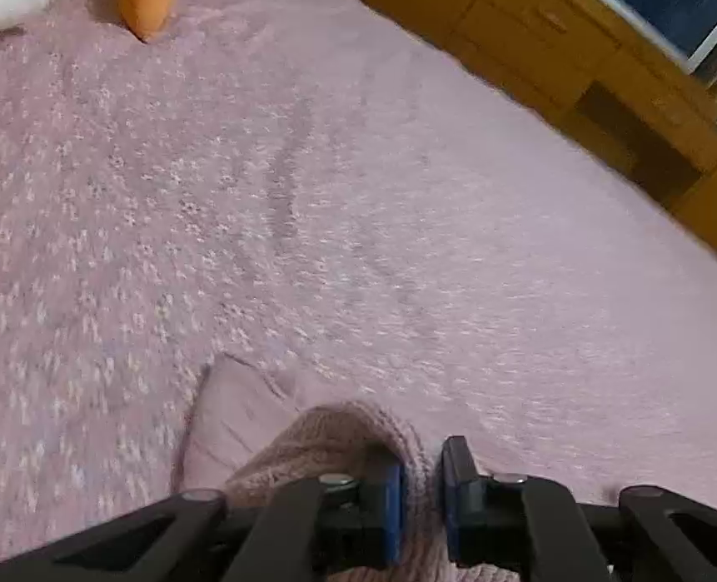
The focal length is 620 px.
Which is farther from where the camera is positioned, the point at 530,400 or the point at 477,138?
the point at 477,138

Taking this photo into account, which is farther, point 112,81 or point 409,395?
point 112,81

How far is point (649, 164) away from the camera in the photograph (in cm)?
270.7

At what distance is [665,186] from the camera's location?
2717 millimetres

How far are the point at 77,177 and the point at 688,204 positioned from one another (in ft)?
9.236

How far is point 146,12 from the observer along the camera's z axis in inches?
24.34

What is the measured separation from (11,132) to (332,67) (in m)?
0.595

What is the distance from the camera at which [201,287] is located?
15.58 inches

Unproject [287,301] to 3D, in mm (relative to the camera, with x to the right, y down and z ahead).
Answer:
(-49, 7, 433)

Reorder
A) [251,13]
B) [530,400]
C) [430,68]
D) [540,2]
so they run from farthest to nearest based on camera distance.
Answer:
[540,2] → [430,68] → [251,13] → [530,400]

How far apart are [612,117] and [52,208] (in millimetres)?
2711

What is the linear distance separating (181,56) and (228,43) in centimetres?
11.9

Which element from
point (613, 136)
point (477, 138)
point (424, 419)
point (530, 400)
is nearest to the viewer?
point (424, 419)

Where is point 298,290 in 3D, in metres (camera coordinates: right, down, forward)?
(-0.043, -0.001, 0.451)

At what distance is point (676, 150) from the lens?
258.7 centimetres

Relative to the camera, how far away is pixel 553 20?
227.4 centimetres

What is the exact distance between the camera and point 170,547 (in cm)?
7.9

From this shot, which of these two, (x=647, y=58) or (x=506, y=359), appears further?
(x=647, y=58)

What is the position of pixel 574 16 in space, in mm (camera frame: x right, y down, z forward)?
(846, -1122, 2259)

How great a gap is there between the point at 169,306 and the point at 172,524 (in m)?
0.291

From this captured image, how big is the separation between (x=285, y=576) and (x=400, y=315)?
426 millimetres

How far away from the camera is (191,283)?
0.394 meters

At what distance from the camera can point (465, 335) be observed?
0.523 m
